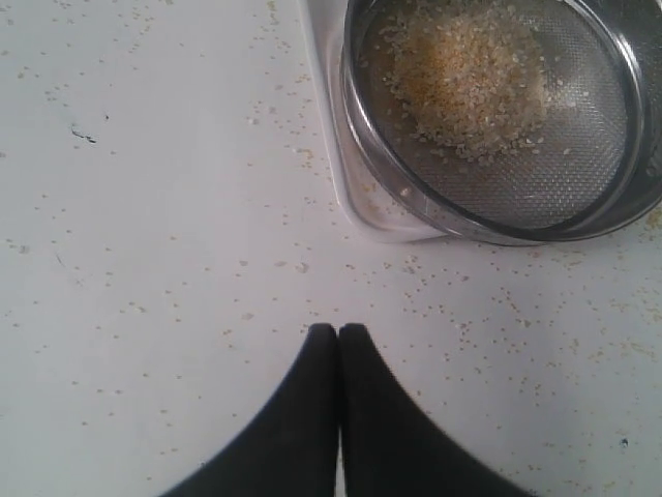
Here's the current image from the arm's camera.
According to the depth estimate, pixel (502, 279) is 309 millimeters from the camera.
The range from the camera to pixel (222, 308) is 278 millimeters.
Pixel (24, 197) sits 272 millimeters from the camera.
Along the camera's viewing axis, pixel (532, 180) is 310 millimeters out.
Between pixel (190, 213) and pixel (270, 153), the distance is 58 millimeters.
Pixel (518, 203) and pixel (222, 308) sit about 184 millimeters from each other.
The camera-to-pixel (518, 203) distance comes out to 308 millimeters.
